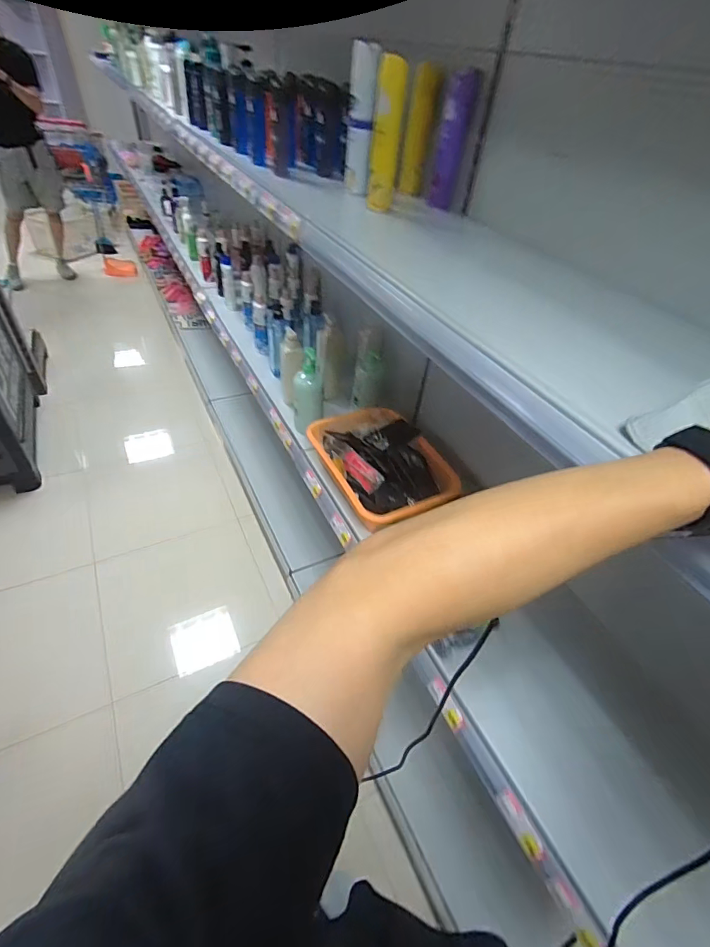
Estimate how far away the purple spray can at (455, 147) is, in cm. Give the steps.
Opposite edges: (469, 68), (436, 208)
True size ≈ 31.9 cm
Size in the image = sqrt((469 - 436)^2 + (208 - 68)^2) = 144 px
Focal length ≈ 440 px
Depth = focal length * true size / size in the image = 440 * 31.9 / 144 = 97.5 cm
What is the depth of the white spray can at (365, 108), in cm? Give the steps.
Opposite edges: (368, 41), (352, 192)
True size ≈ 32.7 cm
Size in the image = sqrt((368 - 352)^2 + (192 - 41)^2) = 152 px
Depth = focal length * true size / size in the image = 440 * 32.7 / 152 = 94.7 cm
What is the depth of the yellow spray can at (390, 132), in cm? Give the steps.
Opposite edges: (395, 53), (379, 212)
True size ≈ 31.8 cm
Size in the image = sqrt((395 - 379)^2 + (212 - 53)^2) = 160 px
Depth = focal length * true size / size in the image = 440 * 31.8 / 160 = 87.5 cm
